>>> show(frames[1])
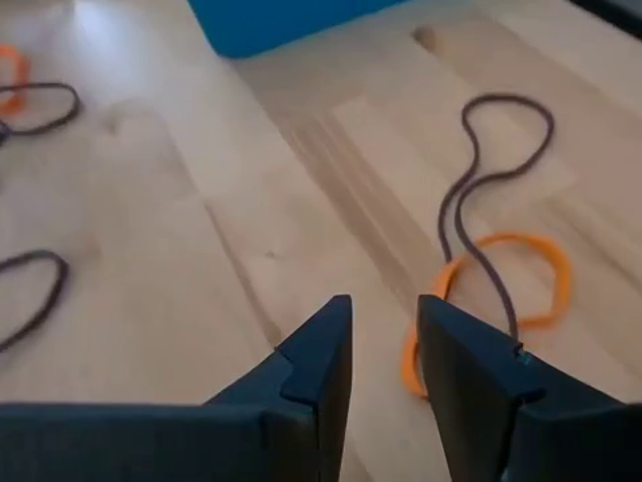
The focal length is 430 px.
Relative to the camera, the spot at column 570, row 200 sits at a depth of 0.164 m.
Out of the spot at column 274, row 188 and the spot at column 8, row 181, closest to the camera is the spot at column 274, row 188.
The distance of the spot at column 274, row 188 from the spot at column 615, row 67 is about 0.176 m.
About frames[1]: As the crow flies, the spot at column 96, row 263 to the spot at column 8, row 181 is 0.082 m.
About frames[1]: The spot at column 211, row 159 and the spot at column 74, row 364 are 0.103 m apart.
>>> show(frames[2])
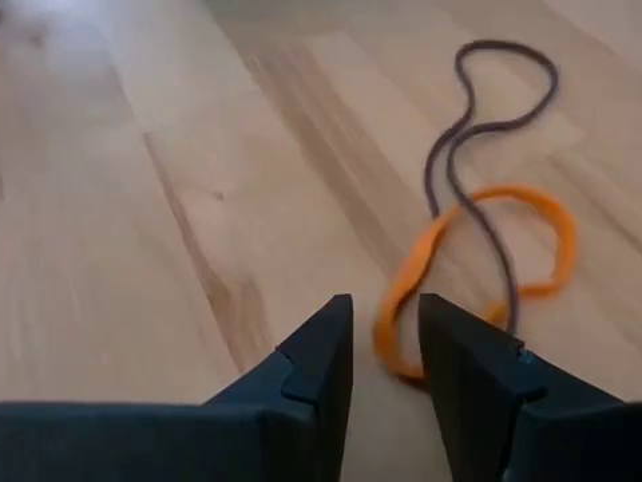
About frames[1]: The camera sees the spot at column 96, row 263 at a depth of 0.184 m.
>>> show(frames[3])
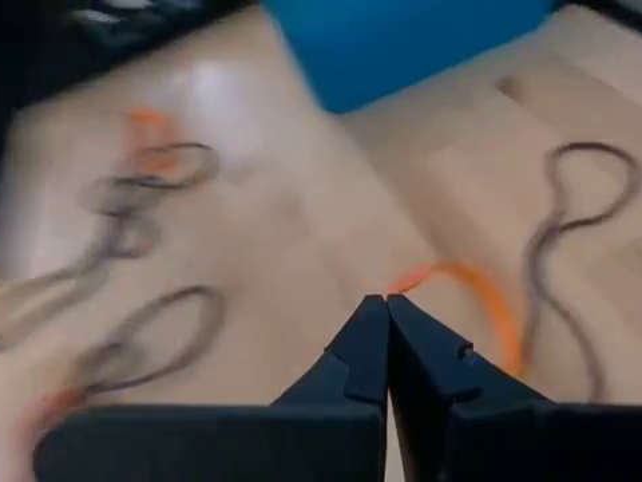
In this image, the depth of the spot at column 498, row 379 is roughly 0.063 m.
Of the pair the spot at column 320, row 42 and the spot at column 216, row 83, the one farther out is the spot at column 216, row 83.
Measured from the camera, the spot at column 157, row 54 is 0.413 m away.
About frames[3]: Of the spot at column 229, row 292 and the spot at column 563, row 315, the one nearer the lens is the spot at column 563, row 315.
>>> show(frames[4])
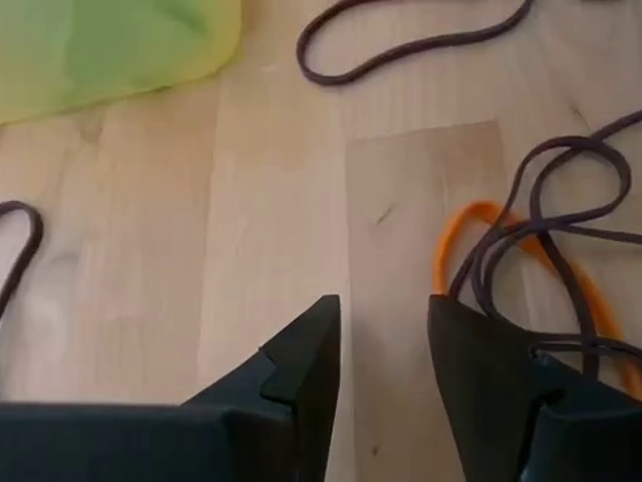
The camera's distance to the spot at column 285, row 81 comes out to 0.154 m.
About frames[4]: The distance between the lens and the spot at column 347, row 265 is 0.126 m.
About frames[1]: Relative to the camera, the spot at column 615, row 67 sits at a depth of 0.202 m.
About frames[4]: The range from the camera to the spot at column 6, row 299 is 0.155 m.
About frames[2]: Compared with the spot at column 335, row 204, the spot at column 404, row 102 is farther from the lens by 0.024 m.
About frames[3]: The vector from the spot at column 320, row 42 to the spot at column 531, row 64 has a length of 0.132 m.
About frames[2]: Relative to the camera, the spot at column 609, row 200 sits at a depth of 0.133 m.
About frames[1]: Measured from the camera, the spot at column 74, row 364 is 0.159 m away.
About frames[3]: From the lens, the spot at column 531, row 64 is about 0.261 m away.
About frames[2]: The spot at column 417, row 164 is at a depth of 0.145 m.
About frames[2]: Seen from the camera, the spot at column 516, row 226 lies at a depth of 0.129 m.
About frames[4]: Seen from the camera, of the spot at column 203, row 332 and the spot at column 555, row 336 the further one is the spot at column 203, row 332.
